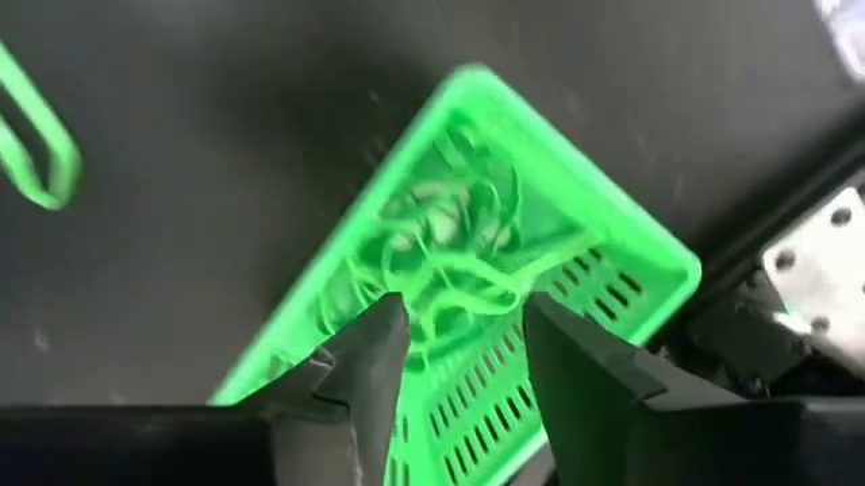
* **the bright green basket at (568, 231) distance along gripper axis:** 0.083 m
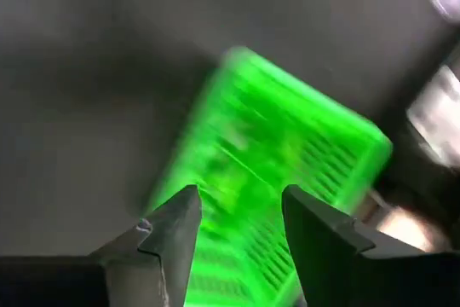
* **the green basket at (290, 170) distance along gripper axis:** 0.079 m
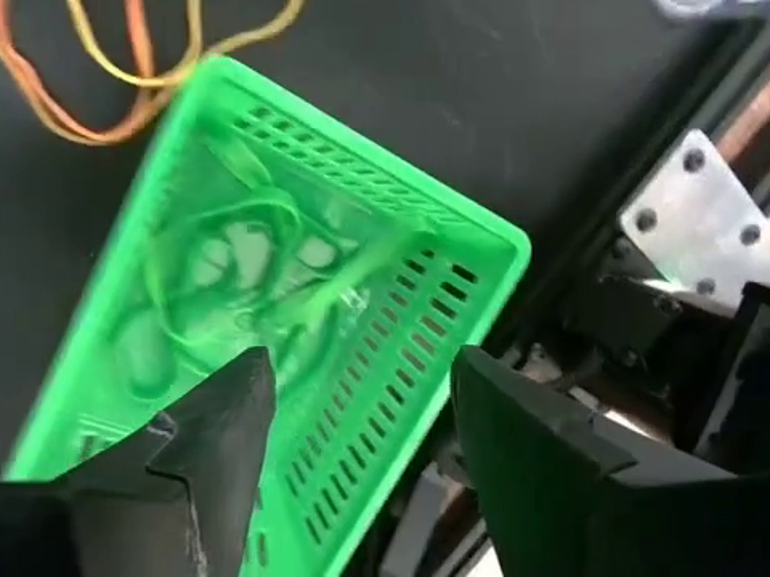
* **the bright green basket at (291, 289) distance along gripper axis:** 0.092 m
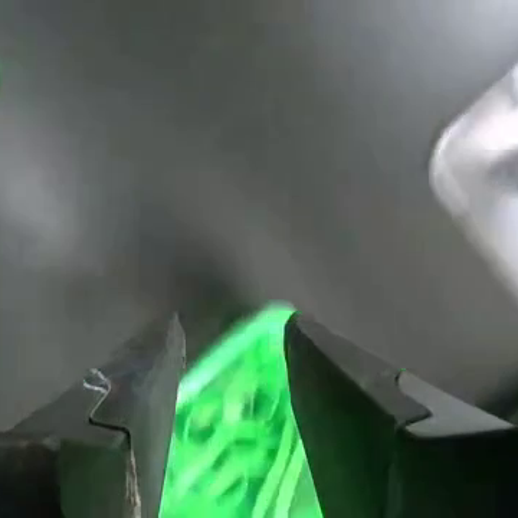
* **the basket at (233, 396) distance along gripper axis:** 0.100 m
